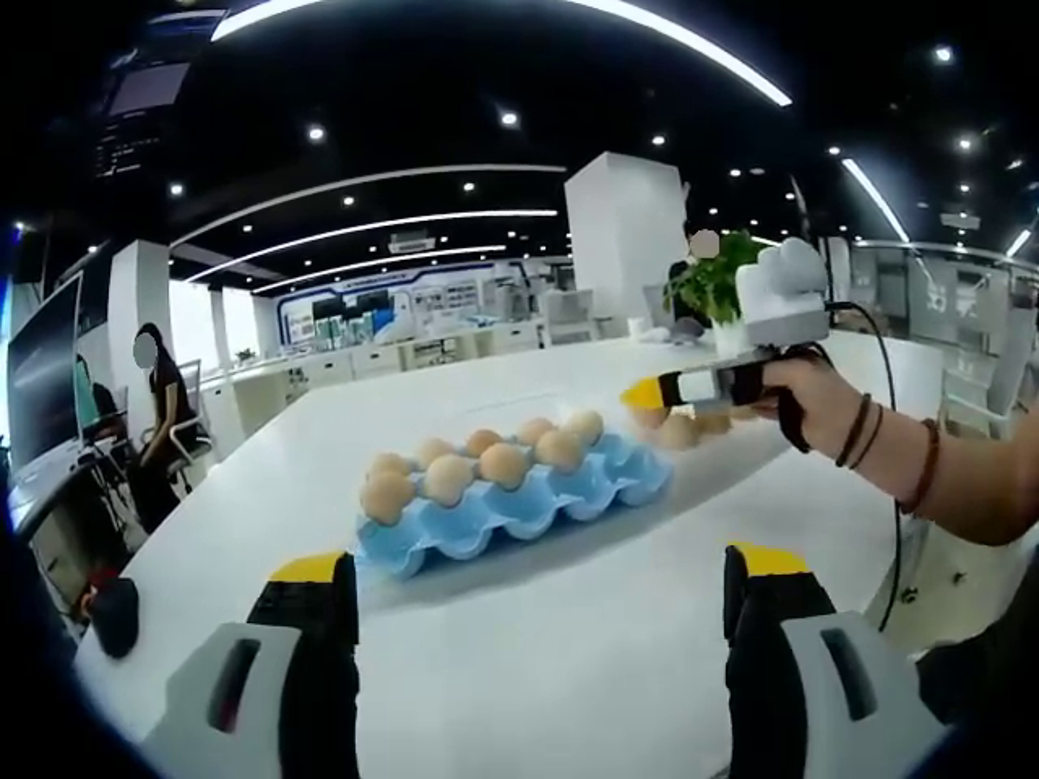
If you removed whichever of the potted plant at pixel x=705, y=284 or the tan egg at pixel x=504, y=461 is further left in the image, which would remain?
[a] the tan egg
[b] the potted plant
b
Which wording, closer to or farther from, turns 'the tan egg at pixel x=504, y=461 is ___ the lens than the potted plant' into a correct statement?
[a] farther from
[b] closer to
b
Is it correct to say that the brown egg at pixel x=445, y=482 sits farther from the camera than the potted plant?
[a] yes
[b] no
b
If a cover slid in from the right edge of the image, would the potted plant be hidden after or before the tan egg at pixel x=504, y=461?
[a] before
[b] after
a
